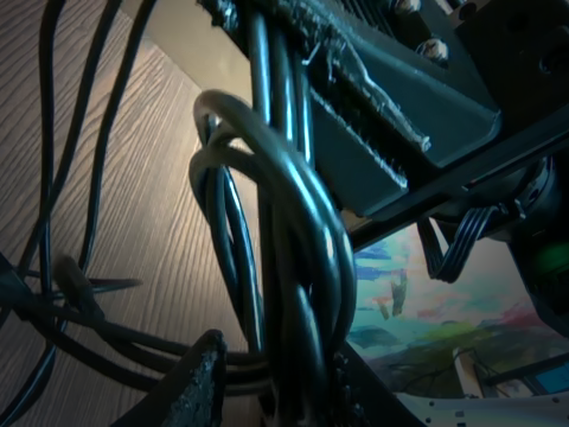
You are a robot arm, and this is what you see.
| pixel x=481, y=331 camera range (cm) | 138.8 |
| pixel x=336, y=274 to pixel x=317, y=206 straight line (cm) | 1.4 |
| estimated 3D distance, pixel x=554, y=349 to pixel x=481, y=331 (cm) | 30.1 |
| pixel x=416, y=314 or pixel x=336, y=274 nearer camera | pixel x=336, y=274 |
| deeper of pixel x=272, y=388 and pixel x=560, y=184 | pixel x=560, y=184 |
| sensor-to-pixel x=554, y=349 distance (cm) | 142.7 |
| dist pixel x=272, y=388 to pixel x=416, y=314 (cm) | 134.8 |
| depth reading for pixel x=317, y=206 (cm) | 7.5 |
